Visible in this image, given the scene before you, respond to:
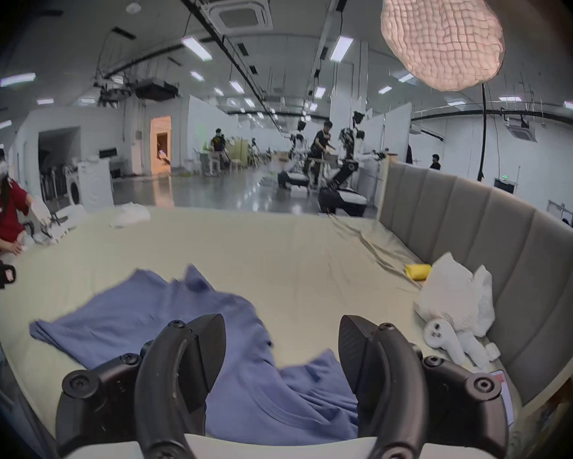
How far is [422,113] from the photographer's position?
533.9 centimetres

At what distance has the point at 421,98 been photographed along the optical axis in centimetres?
481.3

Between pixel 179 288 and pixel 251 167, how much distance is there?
6.443 m

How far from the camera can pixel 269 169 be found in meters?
6.146

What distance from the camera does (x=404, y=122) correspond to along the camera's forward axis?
6.572 feet

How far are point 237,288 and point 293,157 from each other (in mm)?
3946

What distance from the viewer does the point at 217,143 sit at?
5794mm

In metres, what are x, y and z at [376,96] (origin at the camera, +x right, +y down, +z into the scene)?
(3.198, -4.749, 5.150)

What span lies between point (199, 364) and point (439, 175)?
80.9 centimetres

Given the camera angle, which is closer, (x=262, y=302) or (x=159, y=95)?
(x=262, y=302)

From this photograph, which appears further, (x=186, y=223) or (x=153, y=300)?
(x=186, y=223)

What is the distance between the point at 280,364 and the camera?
274 millimetres

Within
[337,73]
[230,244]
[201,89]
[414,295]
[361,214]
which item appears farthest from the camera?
[201,89]

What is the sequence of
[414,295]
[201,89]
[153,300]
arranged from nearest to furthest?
1. [153,300]
2. [414,295]
3. [201,89]

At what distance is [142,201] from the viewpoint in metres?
2.960

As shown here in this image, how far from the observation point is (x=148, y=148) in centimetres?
547.7

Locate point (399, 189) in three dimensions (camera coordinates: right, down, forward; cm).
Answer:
(54.9, -19.8, 80.1)

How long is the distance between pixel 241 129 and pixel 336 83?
3675 millimetres

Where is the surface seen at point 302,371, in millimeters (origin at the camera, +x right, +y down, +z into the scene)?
(28, 237, 257)

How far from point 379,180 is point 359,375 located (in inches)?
138.57

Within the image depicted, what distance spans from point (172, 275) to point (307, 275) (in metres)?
0.389

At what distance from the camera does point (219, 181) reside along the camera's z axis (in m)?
4.552

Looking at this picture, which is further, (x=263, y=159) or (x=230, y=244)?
(x=263, y=159)
